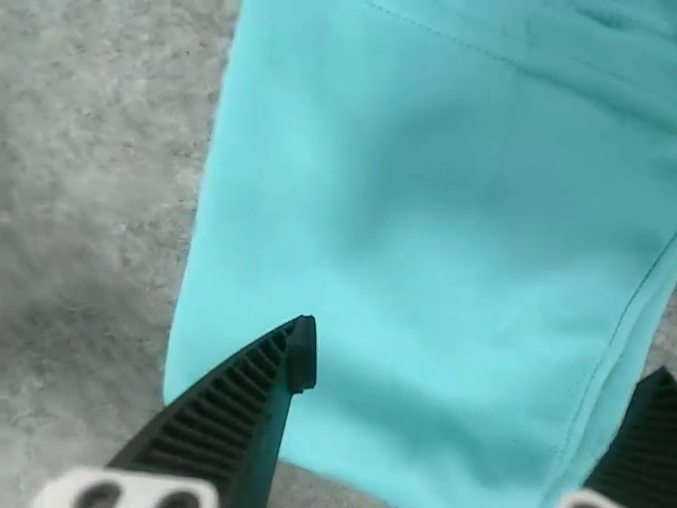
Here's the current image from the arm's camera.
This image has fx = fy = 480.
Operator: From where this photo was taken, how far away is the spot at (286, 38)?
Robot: ~16 centimetres
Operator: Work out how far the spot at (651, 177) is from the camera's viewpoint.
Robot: ~15 centimetres
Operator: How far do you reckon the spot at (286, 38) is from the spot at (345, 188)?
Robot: ~5 centimetres
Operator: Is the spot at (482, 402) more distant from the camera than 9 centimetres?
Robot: yes
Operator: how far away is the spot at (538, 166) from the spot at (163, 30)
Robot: ~14 centimetres
